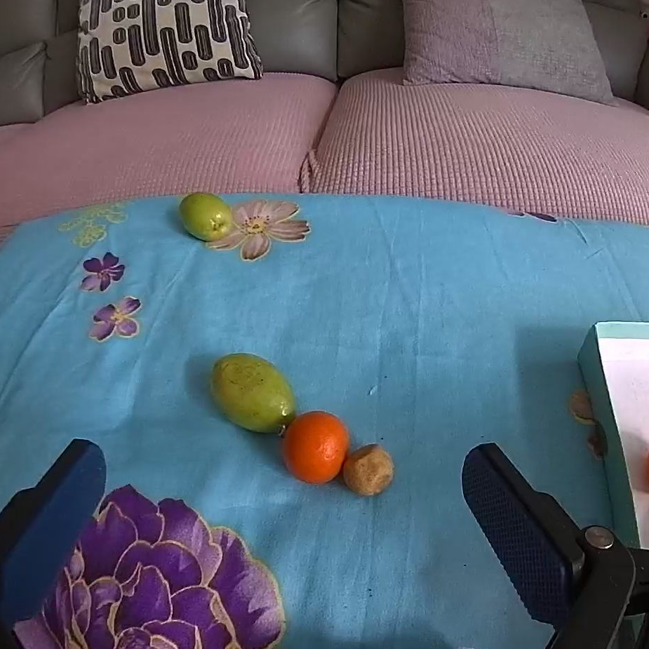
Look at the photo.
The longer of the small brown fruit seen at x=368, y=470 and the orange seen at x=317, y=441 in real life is the orange.
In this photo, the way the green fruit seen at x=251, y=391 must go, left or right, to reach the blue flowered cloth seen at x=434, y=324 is right.
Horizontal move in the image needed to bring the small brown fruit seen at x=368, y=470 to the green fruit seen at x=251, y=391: left.
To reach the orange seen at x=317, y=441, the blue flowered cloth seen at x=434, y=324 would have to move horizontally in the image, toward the left.
